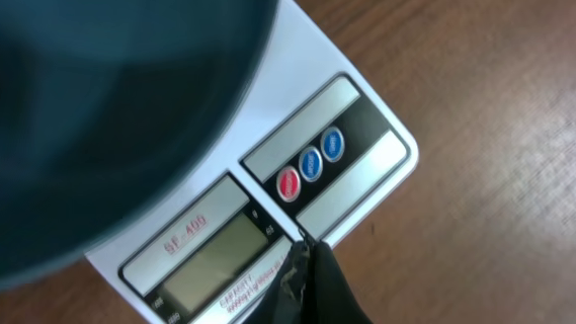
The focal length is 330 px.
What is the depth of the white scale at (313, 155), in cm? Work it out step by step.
Actual size ~ 15.4 cm
Edges: (127, 300), (357, 71)
Apparent size = sqrt((357 - 127)**2 + (300 - 71)**2) = 325 px
Depth = focal length * actual size / apparent size = 330 * 15.4 / 325 = 15.6 cm
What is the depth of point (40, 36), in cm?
14.0
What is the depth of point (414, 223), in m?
0.181
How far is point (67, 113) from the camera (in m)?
0.137
